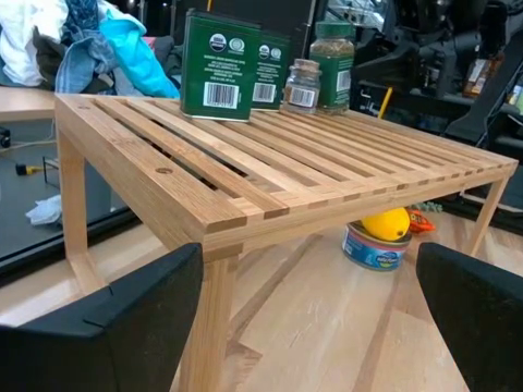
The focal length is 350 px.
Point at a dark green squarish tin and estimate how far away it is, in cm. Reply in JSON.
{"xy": [222, 38], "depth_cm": 28.2}
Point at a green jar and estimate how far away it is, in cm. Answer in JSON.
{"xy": [331, 50], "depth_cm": 42.7}
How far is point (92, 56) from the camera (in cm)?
111.8
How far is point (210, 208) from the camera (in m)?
0.146
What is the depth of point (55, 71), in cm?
113.8
